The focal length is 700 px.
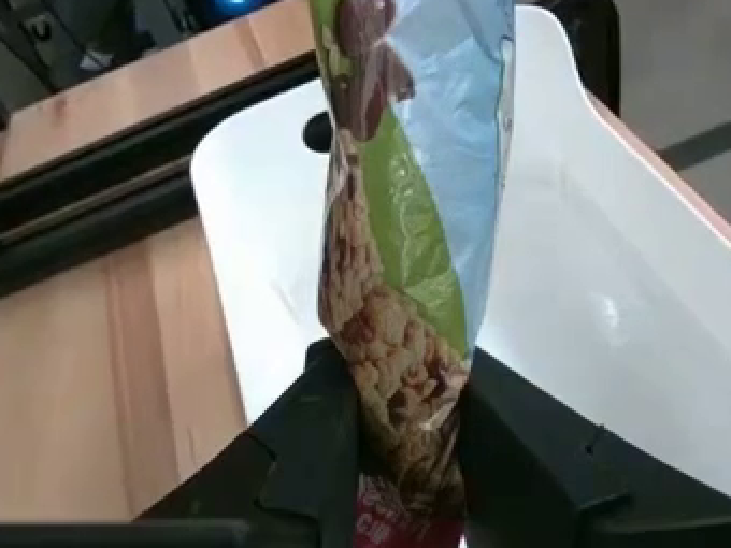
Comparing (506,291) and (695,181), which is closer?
(506,291)

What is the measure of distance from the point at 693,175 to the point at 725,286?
4.344ft

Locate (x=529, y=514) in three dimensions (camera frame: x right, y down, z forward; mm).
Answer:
(17, 25, 73)

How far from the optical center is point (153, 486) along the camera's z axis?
0.843 ft

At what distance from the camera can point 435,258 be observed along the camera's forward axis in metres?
0.087

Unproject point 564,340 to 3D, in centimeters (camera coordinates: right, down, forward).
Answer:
(6.9, 2.3, 24.5)

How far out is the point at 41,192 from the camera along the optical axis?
1.220ft

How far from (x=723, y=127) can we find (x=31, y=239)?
1453 mm

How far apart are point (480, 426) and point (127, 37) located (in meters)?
1.994

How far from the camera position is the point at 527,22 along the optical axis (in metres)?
0.249

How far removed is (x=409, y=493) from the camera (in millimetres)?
94

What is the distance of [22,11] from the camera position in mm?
2395

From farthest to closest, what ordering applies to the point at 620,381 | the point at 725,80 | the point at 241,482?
1. the point at 725,80
2. the point at 620,381
3. the point at 241,482

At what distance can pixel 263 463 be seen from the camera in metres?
0.068

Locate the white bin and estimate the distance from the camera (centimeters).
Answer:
(676,372), 22.3 centimeters

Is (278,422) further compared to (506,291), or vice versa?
(506,291)

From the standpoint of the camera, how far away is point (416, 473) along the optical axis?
0.303 feet

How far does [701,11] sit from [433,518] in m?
1.943
